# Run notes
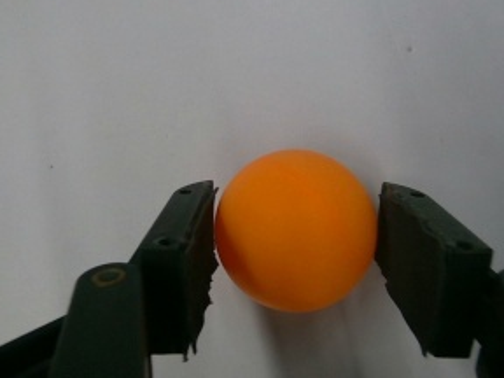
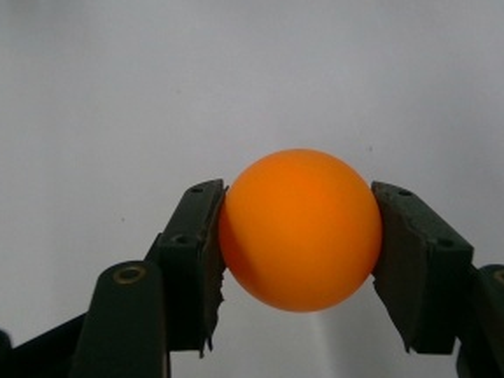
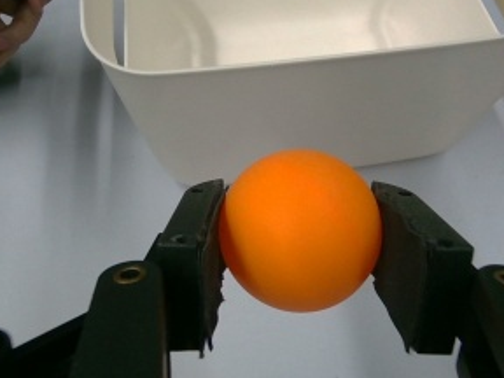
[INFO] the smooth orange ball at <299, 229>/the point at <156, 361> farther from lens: the smooth orange ball at <299, 229>
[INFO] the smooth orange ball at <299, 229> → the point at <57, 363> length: 4.9 cm
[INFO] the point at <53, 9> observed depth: 38.2 cm
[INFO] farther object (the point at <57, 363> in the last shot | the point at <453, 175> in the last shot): the point at <453, 175> in the last shot
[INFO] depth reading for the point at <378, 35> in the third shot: 36.1 cm
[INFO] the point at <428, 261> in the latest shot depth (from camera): 6.9 cm
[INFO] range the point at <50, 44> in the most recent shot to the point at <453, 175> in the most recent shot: 38.5 cm
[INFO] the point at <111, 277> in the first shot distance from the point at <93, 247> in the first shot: 6.6 cm
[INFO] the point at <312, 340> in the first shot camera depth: 11.0 cm
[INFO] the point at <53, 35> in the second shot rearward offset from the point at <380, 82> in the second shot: 3.2 cm
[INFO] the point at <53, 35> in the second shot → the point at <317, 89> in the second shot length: 15.8 cm
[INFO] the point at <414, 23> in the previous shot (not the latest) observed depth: 19.7 cm
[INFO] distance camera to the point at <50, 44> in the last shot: 36.4 cm
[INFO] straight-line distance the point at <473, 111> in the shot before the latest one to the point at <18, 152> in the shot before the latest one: 23.4 cm
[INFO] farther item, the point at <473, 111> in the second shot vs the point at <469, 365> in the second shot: the point at <473, 111> in the second shot
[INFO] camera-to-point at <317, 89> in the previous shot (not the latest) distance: 19.3 cm
